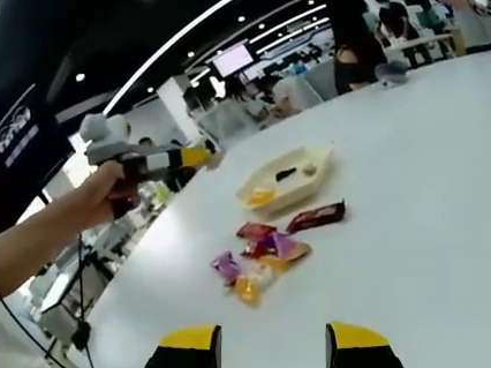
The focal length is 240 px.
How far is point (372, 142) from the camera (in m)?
0.461
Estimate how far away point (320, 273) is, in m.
0.266
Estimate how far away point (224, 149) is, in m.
2.129
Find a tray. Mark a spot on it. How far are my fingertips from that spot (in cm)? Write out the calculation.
Where the fingertips would meet: at (294, 311), depth: about 12.8 cm
Tray: at (301, 156), depth: about 54.3 cm
Ahead = object depth - fingertip depth = 54.3 - 12.8 = 41.5 cm
Right of the fingertips: about 5.0 cm
Down from the fingertips: about -18.2 cm
Straight-line distance = sqrt(ahead^2 + right^2 + down^2) = sqrt(41.5^2 + 5.0^2 + (-18.2)^2) = 45.6 cm
